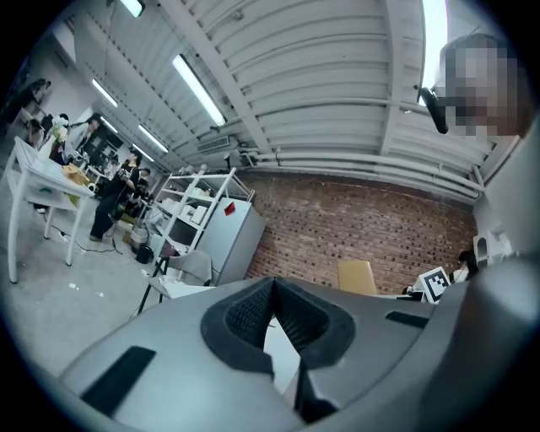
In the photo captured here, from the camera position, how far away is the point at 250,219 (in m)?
1.53

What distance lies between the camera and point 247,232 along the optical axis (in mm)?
1544

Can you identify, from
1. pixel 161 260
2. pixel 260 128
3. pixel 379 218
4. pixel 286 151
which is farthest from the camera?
pixel 286 151

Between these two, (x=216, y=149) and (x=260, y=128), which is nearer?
(x=260, y=128)

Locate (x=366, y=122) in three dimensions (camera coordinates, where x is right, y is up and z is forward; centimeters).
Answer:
(127.4, 123.6, 126.5)

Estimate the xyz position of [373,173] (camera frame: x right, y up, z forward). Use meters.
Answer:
(1.496, 0.606, 1.552)

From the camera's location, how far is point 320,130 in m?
1.70

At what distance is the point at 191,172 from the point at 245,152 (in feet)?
5.02

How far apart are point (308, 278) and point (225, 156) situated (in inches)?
99.82

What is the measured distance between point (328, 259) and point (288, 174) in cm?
162.3

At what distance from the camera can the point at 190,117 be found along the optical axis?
219.2cm

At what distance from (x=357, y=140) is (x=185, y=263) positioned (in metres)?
2.81

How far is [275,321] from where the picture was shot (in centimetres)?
50.3

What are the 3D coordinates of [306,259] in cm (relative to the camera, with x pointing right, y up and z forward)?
(44.7, -58.4, 156.5)

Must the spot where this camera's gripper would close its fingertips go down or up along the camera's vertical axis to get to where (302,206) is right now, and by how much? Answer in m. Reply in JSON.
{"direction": "up", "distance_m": 0.177}

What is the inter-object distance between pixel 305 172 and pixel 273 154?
63.8 cm

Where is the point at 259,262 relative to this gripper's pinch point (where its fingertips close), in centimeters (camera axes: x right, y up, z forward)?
(-18.9, -64.9, 166.1)

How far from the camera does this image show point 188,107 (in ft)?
6.30

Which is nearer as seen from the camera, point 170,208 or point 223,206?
point 223,206

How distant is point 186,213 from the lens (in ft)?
6.09

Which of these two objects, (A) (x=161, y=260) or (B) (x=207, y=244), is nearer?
(A) (x=161, y=260)

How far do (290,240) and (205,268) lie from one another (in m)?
1.13

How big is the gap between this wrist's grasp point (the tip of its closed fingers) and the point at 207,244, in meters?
1.58

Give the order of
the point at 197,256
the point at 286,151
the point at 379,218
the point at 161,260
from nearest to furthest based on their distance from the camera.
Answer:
1. the point at 161,260
2. the point at 197,256
3. the point at 379,218
4. the point at 286,151

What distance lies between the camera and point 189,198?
2.19 metres

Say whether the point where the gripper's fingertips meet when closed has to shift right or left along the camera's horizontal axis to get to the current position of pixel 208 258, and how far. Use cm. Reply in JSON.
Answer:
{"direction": "left", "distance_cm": 70.6}

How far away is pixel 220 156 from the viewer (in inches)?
107.49
